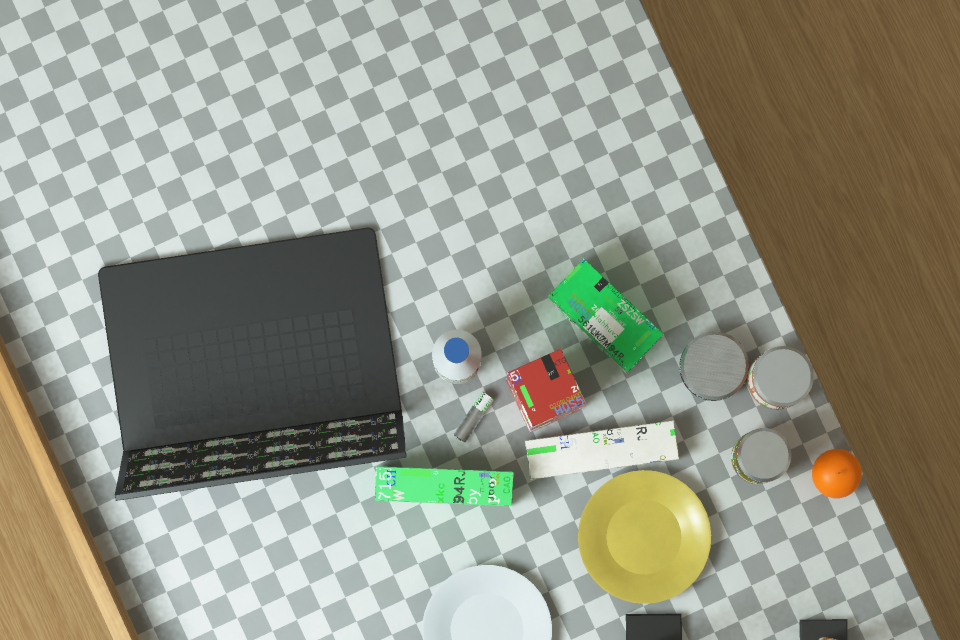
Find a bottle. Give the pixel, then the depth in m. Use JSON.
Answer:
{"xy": [456, 356], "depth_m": 4.686}

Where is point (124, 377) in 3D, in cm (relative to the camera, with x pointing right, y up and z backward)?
(-44.3, -7.2, -490.3)

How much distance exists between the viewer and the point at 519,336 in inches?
193.65

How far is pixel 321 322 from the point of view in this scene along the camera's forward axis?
4907 millimetres

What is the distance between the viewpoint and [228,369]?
490.3 centimetres

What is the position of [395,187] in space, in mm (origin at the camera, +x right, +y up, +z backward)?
(-106, 166, -4930)

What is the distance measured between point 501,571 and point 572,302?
34.6 cm

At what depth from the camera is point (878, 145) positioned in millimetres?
5593

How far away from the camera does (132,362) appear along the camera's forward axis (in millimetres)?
4904

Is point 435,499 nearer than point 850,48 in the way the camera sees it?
Yes

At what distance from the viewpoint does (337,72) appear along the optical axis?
194.46 inches

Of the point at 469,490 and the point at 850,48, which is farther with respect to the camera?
the point at 850,48

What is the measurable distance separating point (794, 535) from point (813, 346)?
71.5 centimetres

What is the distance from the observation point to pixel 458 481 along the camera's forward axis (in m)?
4.819

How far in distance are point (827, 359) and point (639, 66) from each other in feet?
2.598

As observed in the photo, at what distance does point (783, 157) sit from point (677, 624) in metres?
0.954

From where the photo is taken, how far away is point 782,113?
220.31 inches
